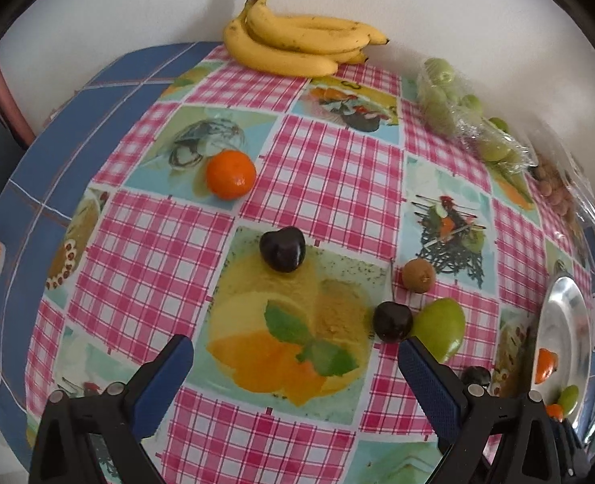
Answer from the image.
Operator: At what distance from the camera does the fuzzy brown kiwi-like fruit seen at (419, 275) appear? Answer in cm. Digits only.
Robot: 15.6
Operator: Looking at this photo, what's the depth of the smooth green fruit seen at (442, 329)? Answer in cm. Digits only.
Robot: 12.9
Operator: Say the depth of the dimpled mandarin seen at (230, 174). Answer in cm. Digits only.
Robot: 16.5
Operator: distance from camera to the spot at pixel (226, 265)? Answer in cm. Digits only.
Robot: 16.8
